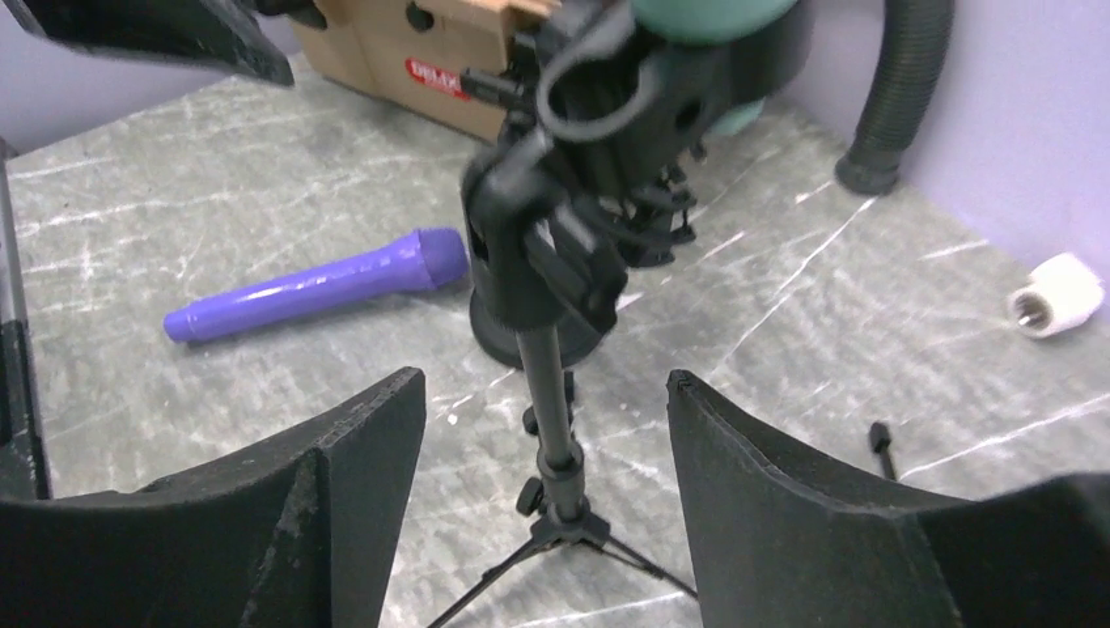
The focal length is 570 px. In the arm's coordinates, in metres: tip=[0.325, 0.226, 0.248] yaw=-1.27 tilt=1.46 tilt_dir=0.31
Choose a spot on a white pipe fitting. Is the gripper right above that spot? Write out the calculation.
White pipe fitting: pixel (1054, 295)
Where the gripper would land: (543, 382)
Gap right in the image: about 0.354 m
Gap up in the image: about 0.173 m
Image right, in the arm's axes = (cos(yaw), sin(yaw)) = (cos(-1.27), sin(-1.27)) = (0.296, -0.955)
Image up, in the arm's axes = (-sin(yaw), cos(yaw)) = (0.955, 0.296)
Move = gap right * image right + gap up * image up = 0.354 * (0.296, -0.955) + 0.173 * (0.955, 0.296) = (0.270, -0.287) m
Target = tip + move = (0.325, 0.226) + (0.270, -0.287) = (0.595, -0.061) m
Distance to move = sqrt(0.270^2 + (-0.287)^2) = 0.394 m
Lined up (within 0.02 m)? 0.394 >= 0.02, so no
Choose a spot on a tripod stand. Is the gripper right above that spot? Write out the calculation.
Tripod stand: pixel (556, 432)
Where the gripper would land: (543, 382)
Gap right in the image: about 0.001 m
Gap up in the image: about 0.006 m, after correcting for the viewing angle (in raw pixels, the point is below the landing spot)
Image right, in the arm's axes = (cos(yaw), sin(yaw)) = (cos(-1.27), sin(-1.27)) = (0.296, -0.955)
Image up, in the arm's axes = (-sin(yaw), cos(yaw)) = (0.955, 0.296)
Move = gap right * image right + gap up * image up = 0.001 * (0.296, -0.955) + 0.006 * (0.955, 0.296) = (0.006, 0.001) m
Target = tip + move = (0.325, 0.226) + (0.006, 0.001) = (0.331, 0.227) m
Distance to move = sqrt(0.006^2 + 0.001^2) = 0.006 m
Lined up (within 0.02 m)? 0.006 < 0.02, so yes
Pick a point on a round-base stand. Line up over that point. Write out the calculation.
Round-base stand: pixel (495, 343)
Where the gripper would land: (543, 382)
Gap right in the image: about -0.056 m
Gap up in the image: about 0.149 m
Image right, in the arm's axes = (cos(yaw), sin(yaw)) = (cos(-1.27), sin(-1.27)) = (0.296, -0.955)
Image up, in the arm's axes = (-sin(yaw), cos(yaw)) = (0.955, 0.296)
Move = gap right * image right + gap up * image up = -0.056 * (0.296, -0.955) + 0.149 * (0.955, 0.296) = (0.126, 0.098) m
Target = tip + move = (0.325, 0.226) + (0.126, 0.098) = (0.451, 0.324) m
Distance to move = sqrt(0.126^2 + 0.098^2) = 0.160 m
Lined up before the move (within 0.02 m)? 0.160 >= 0.02, so no
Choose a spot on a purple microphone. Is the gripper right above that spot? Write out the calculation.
Purple microphone: pixel (314, 281)
Where the gripper would land: (543, 382)
Gap right in the image: about -0.197 m
Gap up in the image: about 0.194 m
Image right, in the arm's axes = (cos(yaw), sin(yaw)) = (cos(-1.27), sin(-1.27)) = (0.296, -0.955)
Image up, in the arm's axes = (-sin(yaw), cos(yaw)) = (0.955, 0.296)
Move = gap right * image right + gap up * image up = -0.197 * (0.296, -0.955) + 0.194 * (0.955, 0.296) = (0.127, 0.246) m
Target = tip + move = (0.325, 0.226) + (0.127, 0.246) = (0.452, 0.472) m
Distance to move = sqrt(0.127^2 + 0.246^2) = 0.277 m
Lined up (within 0.02 m)? 0.277 >= 0.02, so no
